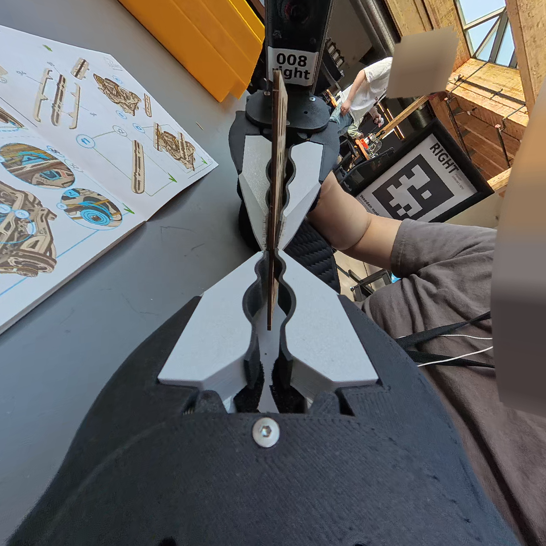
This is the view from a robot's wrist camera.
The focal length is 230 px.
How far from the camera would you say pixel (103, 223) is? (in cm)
14
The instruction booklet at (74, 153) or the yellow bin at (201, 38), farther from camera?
yellow bin
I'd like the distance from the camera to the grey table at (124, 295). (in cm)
14
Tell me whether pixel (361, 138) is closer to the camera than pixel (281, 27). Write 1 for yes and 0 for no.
0
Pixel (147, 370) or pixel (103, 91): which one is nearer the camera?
pixel (147, 370)
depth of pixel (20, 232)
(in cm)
11
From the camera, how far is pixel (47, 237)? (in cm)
12
